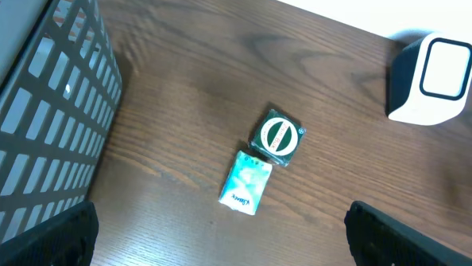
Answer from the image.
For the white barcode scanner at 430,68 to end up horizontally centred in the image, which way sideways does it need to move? Left
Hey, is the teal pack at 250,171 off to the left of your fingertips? No
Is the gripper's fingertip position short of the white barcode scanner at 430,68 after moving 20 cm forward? Yes
